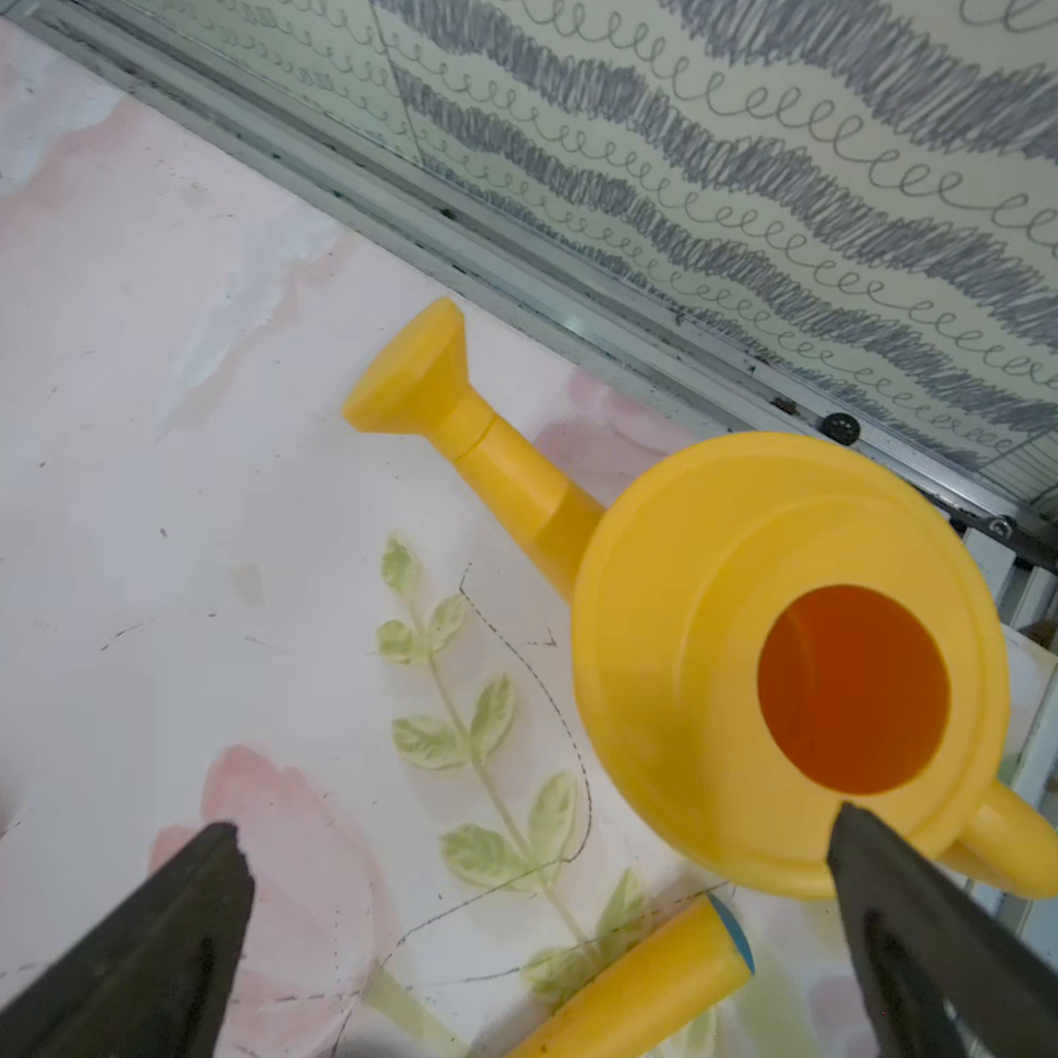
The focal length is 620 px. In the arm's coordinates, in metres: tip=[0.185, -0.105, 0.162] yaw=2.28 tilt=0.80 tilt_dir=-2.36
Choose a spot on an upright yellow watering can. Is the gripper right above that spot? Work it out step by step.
Upright yellow watering can: pixel (758, 648)
Going straight down, the gripper lands at: (563, 779)
Error right in the picture ≈ 0.049 m
Error up in the picture ≈ 0.033 m
Picture right, in the arm's axes = (cos(yaw), sin(yaw)) = (cos(2.28), sin(2.28)) = (-0.651, 0.759)
Picture up, in the arm's axes = (-sin(yaw), cos(yaw)) = (-0.759, -0.651)
Move = error right * picture right + error up * picture up = 0.049 * (-0.651, 0.759) + 0.033 * (-0.759, -0.651) = (-0.057, 0.016) m
Target = tip + move = (0.185, -0.105) + (-0.057, 0.016) = (0.128, -0.089) m
Length of the move = sqrt((-0.057)^2 + 0.016^2) = 0.059 m
Lined up (within 0.02 m)? 0.059 >= 0.02, so no
